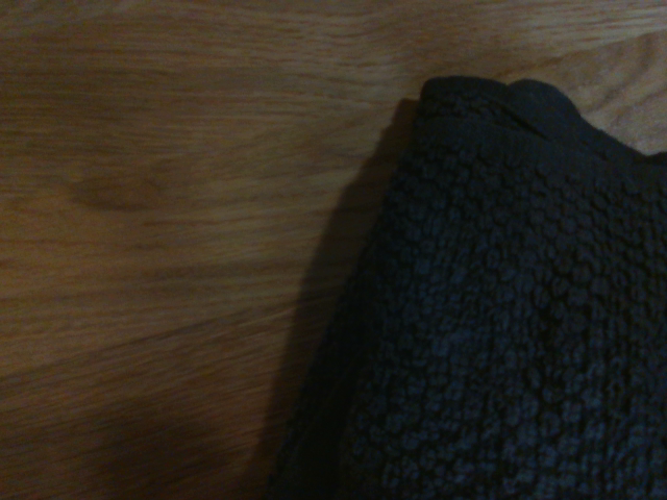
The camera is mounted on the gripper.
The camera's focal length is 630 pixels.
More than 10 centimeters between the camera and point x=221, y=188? Yes
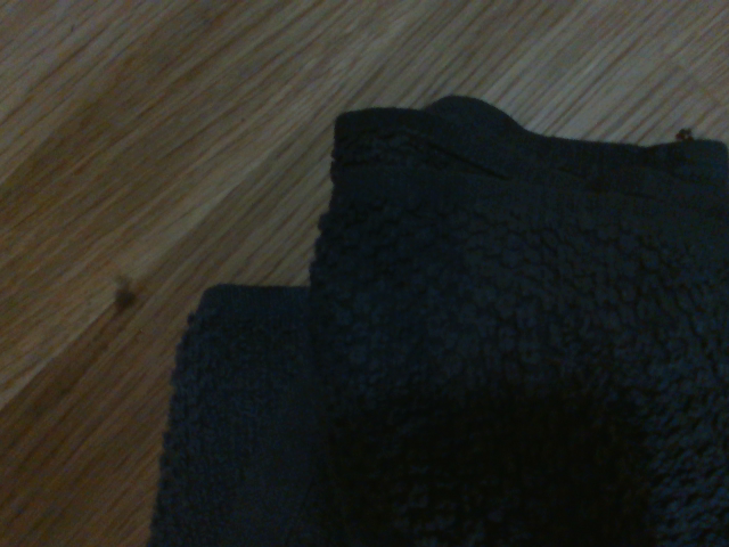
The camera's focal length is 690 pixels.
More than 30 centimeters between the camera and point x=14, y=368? No
